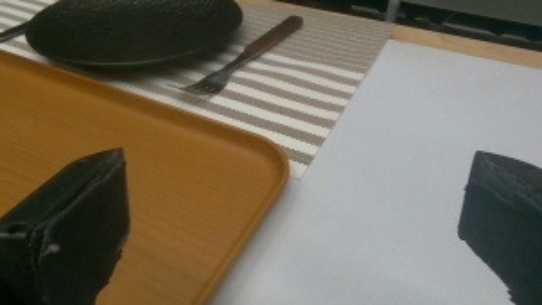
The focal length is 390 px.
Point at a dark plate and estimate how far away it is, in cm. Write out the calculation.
Location: (137, 24)
Edge pixels: (27, 35), (242, 14)
Apparent size = √((242 − 27)² + (35 − 14)²) = 216 px
True size ≈ 20.5 cm
Depth = focal length × true size ÷ apparent size = 390 × 20.5 ÷ 216 = 37.0 cm
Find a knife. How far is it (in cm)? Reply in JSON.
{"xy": [15, 31], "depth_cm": 41.4}
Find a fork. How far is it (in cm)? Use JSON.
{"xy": [210, 85], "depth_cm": 33.0}
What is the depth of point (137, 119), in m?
0.288
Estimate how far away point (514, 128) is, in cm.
29.2
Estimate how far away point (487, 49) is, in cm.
42.6
